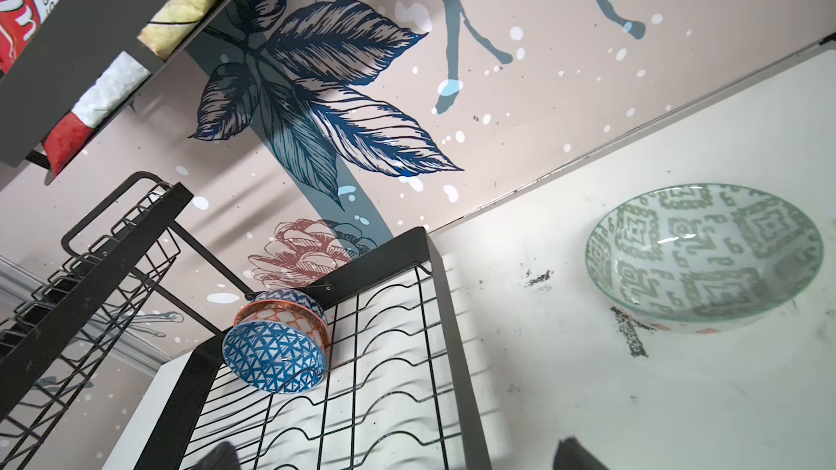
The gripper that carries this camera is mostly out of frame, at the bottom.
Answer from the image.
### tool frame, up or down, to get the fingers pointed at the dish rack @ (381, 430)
To aim directly at the dish rack @ (381, 430), the end effector must shift, in its own frame, down.

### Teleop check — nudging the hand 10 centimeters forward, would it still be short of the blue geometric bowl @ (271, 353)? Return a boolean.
true

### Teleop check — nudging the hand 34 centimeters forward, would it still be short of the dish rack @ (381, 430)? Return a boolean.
false

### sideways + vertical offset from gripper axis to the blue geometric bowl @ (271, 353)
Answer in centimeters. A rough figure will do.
Move 15 centimeters to the left and 16 centimeters down.

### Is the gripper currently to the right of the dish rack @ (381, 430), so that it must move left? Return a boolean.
true

